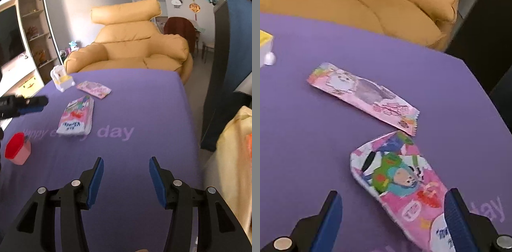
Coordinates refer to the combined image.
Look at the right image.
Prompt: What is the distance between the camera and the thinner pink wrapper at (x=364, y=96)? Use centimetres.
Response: 22.8 centimetres

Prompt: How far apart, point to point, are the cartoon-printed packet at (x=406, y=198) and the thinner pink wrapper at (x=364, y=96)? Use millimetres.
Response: 105 millimetres

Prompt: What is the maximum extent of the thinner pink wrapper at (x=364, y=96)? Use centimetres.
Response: 11.7 centimetres

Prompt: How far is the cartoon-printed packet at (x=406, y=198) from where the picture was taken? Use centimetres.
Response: 17.3 centimetres

